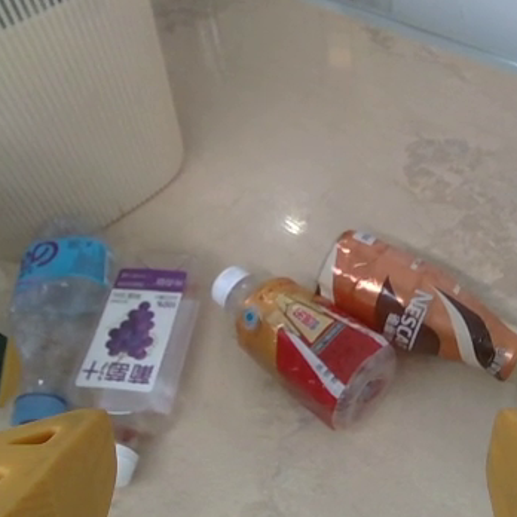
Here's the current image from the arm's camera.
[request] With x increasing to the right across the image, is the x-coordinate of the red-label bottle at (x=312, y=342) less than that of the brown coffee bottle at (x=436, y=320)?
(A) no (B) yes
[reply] (B)
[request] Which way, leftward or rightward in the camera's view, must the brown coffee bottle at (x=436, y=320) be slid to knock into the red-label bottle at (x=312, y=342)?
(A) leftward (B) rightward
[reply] (A)
